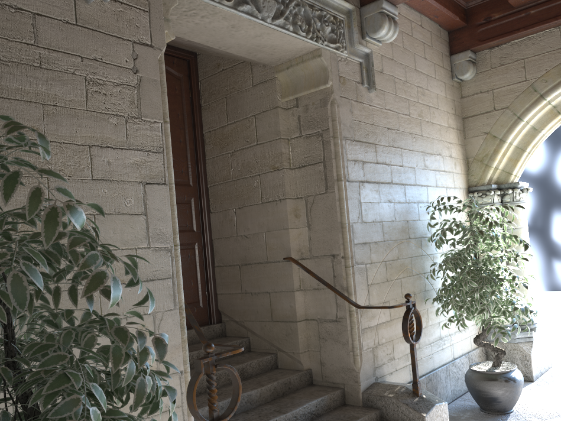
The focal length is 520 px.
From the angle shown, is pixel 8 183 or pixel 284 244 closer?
pixel 8 183

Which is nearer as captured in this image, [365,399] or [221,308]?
[365,399]

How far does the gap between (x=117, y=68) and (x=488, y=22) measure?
3.59m

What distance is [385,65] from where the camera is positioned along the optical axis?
12.7ft

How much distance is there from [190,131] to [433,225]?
1.98 metres

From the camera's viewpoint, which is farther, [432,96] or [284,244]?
[432,96]

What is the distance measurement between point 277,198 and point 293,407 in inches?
52.8

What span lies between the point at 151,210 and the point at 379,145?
197 centimetres

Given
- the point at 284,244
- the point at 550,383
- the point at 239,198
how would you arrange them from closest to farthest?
the point at 284,244 < the point at 239,198 < the point at 550,383

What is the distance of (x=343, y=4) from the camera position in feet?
11.4

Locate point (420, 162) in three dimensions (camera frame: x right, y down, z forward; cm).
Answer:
(110, -37, 412)

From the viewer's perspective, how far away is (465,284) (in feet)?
11.6

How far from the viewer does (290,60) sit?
345cm

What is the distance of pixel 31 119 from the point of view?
1.89 metres

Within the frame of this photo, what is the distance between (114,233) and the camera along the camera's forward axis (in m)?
2.07

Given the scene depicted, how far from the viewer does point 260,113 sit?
3.63 metres

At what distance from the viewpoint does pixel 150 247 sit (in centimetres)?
219

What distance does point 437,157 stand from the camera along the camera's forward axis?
4370 millimetres

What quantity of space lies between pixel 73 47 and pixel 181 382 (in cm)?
142

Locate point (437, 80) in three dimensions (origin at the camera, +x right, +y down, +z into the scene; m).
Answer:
(1.34, -1.11, 4.53)

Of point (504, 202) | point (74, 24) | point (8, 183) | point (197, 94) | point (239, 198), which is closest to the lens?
point (8, 183)

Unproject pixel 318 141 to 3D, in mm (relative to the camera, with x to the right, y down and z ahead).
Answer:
(245, -444, 3408)

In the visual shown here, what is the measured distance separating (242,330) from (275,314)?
0.39 metres
